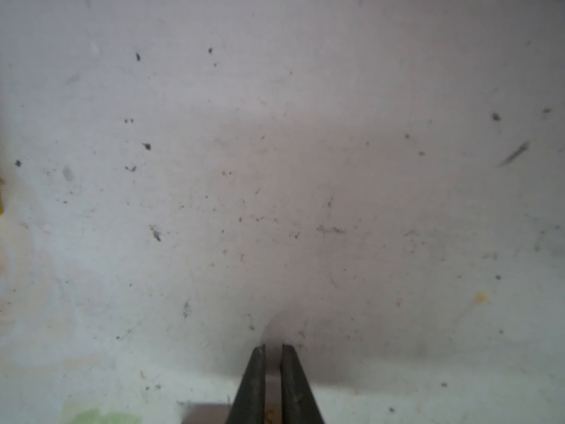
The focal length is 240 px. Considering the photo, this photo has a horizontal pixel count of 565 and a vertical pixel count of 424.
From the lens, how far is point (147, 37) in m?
0.08

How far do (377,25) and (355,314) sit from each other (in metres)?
0.10

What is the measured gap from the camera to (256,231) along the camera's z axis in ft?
0.30

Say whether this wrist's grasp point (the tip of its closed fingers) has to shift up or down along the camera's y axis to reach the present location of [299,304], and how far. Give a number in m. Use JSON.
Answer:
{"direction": "up", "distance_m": 0.021}

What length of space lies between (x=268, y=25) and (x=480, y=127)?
3.17 inches

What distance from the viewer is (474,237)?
91 millimetres

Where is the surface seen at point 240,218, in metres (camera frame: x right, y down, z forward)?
(-0.016, 0.003, 0.090)

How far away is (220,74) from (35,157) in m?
0.08

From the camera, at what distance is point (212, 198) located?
3.51 inches

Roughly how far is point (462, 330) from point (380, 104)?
3.41 inches

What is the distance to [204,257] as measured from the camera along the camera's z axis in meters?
0.09

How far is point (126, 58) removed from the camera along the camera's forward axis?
85mm

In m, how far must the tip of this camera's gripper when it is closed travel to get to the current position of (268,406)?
0.02

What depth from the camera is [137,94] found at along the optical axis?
0.09m

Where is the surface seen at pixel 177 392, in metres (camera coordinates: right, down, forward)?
(-0.045, 0.072, 0.096)

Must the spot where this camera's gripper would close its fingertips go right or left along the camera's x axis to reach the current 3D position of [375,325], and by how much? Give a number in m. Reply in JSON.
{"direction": "right", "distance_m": 0.041}

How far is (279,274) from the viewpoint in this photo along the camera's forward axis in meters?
0.09

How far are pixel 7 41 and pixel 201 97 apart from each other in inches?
2.81

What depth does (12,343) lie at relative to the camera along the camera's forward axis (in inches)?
3.69

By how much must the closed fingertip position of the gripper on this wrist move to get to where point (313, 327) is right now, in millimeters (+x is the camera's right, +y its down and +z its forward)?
(17, -12, 2)

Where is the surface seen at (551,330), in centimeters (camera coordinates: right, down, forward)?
(10.4, 4.3, 9.3)

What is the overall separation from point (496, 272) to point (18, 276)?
0.616 feet
